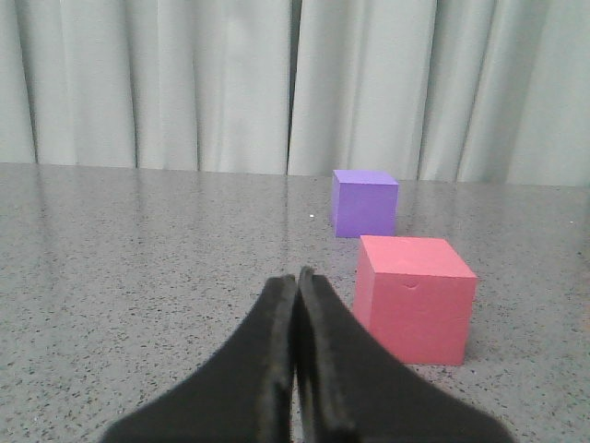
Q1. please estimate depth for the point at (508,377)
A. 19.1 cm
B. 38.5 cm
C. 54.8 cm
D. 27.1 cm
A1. D. 27.1 cm

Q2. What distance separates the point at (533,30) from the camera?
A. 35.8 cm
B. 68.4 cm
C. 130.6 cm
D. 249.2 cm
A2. B. 68.4 cm

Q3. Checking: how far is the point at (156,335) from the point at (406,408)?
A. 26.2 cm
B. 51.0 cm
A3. A. 26.2 cm

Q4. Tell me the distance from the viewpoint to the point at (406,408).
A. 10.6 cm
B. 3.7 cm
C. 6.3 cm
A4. C. 6.3 cm

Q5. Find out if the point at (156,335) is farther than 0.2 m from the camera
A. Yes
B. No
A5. A. Yes

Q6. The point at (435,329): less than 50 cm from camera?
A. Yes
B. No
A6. A. Yes

